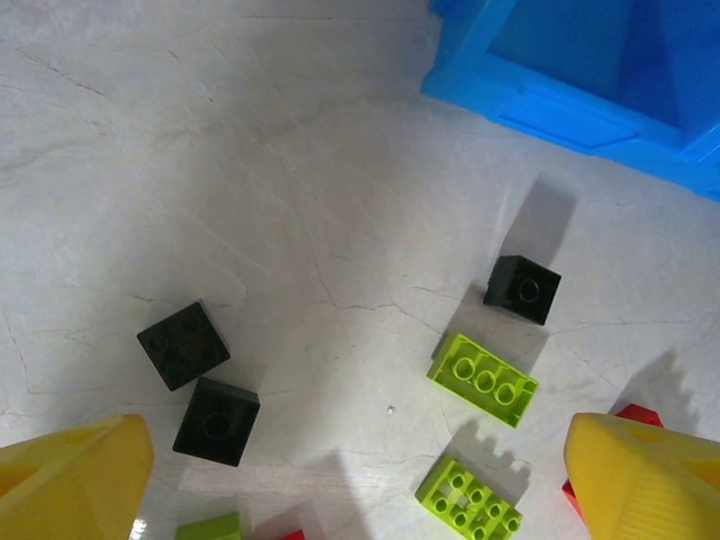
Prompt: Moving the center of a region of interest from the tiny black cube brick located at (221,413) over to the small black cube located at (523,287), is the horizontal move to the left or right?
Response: right

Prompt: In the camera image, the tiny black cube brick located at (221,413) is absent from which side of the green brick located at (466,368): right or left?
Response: right

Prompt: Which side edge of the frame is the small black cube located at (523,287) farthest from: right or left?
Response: left

